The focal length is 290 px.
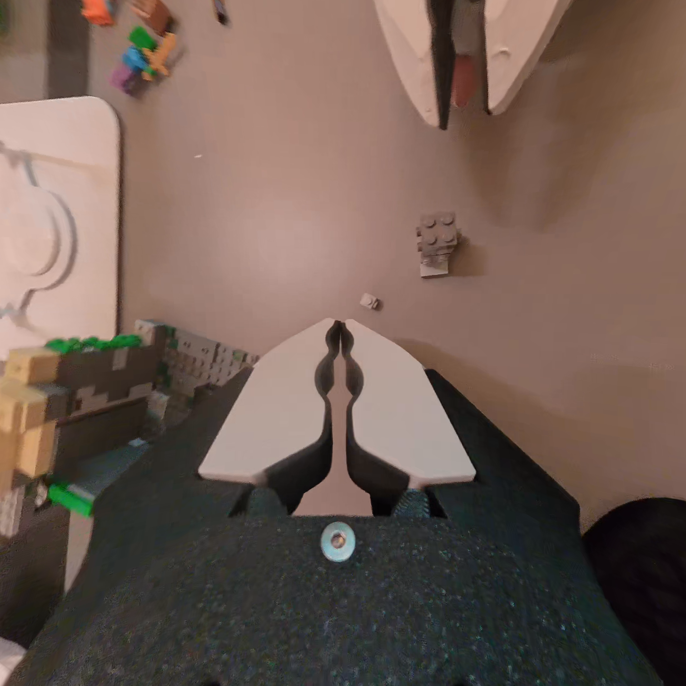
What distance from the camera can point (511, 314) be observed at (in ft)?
0.572

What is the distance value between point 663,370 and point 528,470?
0.164m

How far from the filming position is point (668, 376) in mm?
158

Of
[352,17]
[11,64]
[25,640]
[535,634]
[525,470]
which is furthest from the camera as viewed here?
[25,640]

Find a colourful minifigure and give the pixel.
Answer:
(140,61)

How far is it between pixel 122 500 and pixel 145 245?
0.773 feet

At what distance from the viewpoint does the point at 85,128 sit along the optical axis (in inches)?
9.07

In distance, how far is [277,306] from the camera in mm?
209

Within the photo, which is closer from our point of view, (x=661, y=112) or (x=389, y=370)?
(x=389, y=370)

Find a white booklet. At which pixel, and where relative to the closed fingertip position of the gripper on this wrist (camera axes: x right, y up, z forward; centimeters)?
[55, 204], offset (-23.6, 10.6, 9.4)

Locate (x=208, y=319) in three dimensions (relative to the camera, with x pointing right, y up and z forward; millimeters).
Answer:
(-104, 18, 224)

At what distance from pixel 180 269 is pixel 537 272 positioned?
0.816ft

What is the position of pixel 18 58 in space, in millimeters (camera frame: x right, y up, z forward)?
(-275, 241, 244)

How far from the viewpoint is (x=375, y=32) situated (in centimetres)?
17.8

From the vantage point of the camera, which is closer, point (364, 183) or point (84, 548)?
point (364, 183)

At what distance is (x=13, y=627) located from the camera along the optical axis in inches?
11.97

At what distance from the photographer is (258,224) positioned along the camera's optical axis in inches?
8.17

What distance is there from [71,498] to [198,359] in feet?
0.349

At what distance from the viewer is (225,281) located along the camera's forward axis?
218 millimetres
